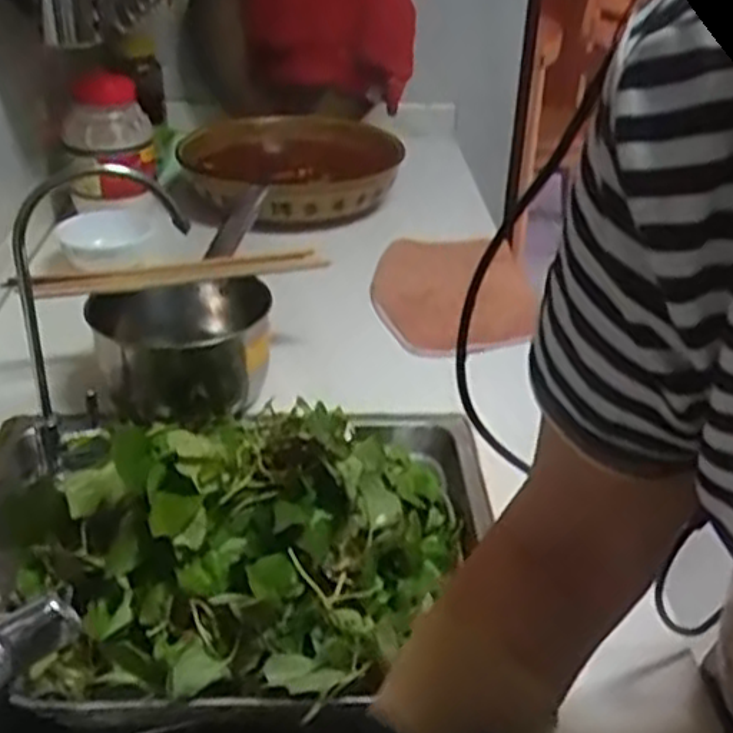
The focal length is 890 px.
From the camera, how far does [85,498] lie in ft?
2.109

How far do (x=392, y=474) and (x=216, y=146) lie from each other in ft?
2.349

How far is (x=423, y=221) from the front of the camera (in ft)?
4.884

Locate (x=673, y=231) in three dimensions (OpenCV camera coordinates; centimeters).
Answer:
(9.3, -4.1, 26.7)

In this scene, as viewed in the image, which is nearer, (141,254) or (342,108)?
(141,254)

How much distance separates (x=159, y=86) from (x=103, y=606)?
1.057 m

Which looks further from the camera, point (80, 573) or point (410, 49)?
point (410, 49)

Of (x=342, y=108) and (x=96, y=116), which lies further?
(x=342, y=108)

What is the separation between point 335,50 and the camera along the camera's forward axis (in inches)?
53.93

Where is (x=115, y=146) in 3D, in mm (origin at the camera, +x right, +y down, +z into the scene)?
(-317, -277, 1104)

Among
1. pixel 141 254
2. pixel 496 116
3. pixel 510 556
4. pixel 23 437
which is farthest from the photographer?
pixel 496 116

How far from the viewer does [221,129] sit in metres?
1.284

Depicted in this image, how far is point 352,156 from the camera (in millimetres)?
1234

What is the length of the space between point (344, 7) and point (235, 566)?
40.06 inches

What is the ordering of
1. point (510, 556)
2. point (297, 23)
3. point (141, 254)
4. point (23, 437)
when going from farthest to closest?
point (297, 23)
point (141, 254)
point (23, 437)
point (510, 556)

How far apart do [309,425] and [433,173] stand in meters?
0.931

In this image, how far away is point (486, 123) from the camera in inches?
59.75

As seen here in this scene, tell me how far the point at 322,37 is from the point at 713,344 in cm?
120.0

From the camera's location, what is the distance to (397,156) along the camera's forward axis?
1232 mm

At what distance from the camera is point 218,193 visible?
117.2cm

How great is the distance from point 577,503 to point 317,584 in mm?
248

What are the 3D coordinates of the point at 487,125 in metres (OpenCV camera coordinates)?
(0.209, -0.418, 1.521)

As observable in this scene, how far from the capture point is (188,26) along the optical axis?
1.436 meters
